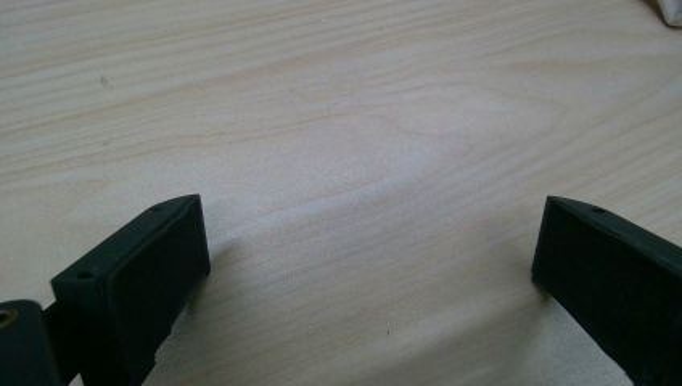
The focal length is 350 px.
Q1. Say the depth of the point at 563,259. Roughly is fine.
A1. 8 cm.

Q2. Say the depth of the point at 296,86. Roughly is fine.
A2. 13 cm.

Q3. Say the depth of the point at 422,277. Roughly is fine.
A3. 10 cm.

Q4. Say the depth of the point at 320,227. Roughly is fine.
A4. 11 cm.

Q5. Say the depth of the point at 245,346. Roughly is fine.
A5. 9 cm.

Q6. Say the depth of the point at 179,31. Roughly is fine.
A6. 14 cm.

